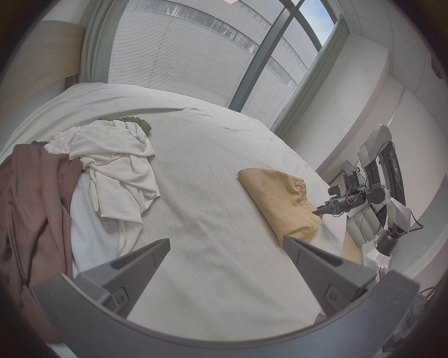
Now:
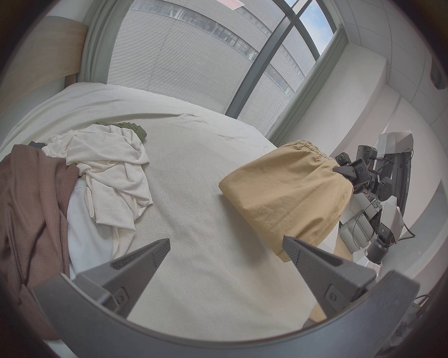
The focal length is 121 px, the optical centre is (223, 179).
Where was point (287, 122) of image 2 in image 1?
[292, 114]
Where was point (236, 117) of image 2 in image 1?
[239, 111]
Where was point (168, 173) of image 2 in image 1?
[174, 165]
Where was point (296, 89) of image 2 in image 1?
[299, 81]
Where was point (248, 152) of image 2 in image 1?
[254, 144]
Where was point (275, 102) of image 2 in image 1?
[279, 94]
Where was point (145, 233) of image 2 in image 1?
[153, 227]
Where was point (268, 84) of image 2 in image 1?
[270, 77]
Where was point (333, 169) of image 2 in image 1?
moved
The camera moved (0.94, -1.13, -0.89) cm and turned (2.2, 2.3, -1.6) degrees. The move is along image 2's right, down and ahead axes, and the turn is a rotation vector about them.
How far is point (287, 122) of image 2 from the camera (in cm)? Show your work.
Match in image 1: (292, 114)
Lens distortion: too large to triangulate
Depth by eye: about 162.1 cm
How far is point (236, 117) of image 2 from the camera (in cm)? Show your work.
Match in image 1: (239, 111)
Lens distortion: too large to triangulate
Depth by eye: about 137.2 cm
